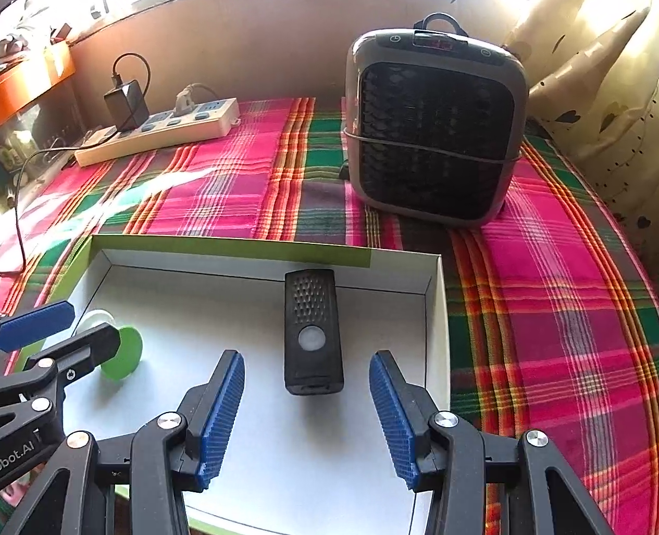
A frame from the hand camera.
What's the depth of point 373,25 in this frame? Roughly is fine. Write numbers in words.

thirty-six centimetres

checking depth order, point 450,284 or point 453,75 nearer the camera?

point 453,75

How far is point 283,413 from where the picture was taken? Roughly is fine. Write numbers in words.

fifteen centimetres

